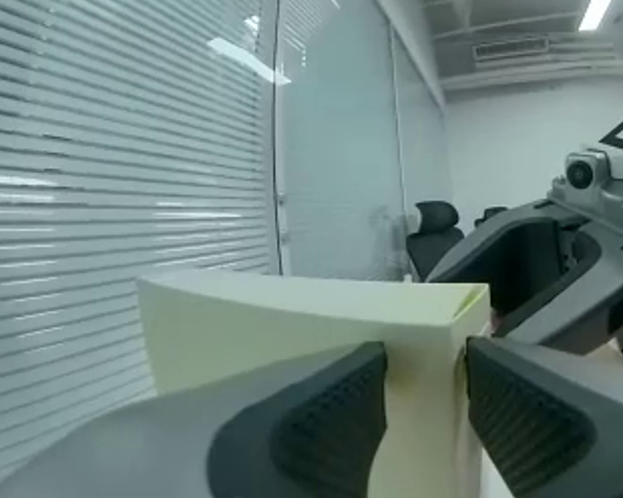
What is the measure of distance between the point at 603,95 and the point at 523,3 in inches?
64.35

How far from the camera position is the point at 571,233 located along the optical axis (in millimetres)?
136

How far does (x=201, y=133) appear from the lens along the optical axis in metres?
0.619

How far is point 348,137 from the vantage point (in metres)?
1.116

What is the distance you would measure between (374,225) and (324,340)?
1.228m

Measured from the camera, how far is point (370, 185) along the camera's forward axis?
128.4 centimetres

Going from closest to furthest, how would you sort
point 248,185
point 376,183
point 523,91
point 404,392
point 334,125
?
point 404,392
point 248,185
point 334,125
point 376,183
point 523,91

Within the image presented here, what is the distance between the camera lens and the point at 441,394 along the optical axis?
4.19 inches

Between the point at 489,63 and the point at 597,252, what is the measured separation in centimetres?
369.9

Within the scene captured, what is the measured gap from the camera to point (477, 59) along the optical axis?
2570 millimetres

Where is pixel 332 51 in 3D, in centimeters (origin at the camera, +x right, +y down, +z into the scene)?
(3.8, -73.3, 100.3)

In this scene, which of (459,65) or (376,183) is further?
(459,65)

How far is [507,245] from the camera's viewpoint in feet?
0.540

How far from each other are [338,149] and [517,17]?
3.130 metres

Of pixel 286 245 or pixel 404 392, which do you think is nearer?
pixel 404 392

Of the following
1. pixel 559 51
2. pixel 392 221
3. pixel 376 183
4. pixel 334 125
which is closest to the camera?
pixel 334 125

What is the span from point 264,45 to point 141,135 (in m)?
0.434

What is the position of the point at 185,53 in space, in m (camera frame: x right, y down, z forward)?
(-0.282, -0.378, 0.561)

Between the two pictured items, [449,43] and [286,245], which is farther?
[449,43]

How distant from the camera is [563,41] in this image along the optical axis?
2038 millimetres

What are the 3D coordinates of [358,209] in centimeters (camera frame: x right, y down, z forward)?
(18.0, -15.1, 118.5)

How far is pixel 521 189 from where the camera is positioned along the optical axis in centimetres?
291.9

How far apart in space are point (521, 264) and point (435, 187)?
255.7 cm
